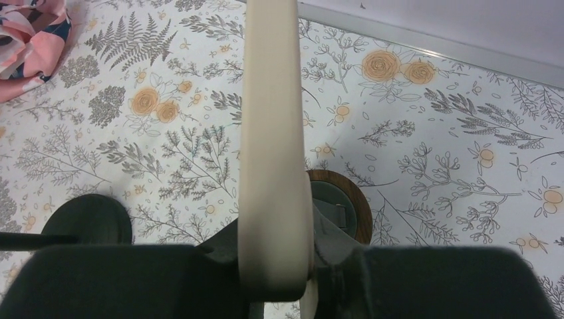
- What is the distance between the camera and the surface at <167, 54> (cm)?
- 38.5 centimetres
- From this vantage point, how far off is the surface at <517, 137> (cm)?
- 25.7 centimetres
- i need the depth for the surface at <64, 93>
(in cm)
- 40.7 centimetres
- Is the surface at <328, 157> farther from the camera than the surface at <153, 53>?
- Nope
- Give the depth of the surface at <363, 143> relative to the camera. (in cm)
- 28.8 centimetres
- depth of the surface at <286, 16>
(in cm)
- 8.5 centimetres
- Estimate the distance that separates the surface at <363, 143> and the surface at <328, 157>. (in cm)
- 3.8 centimetres
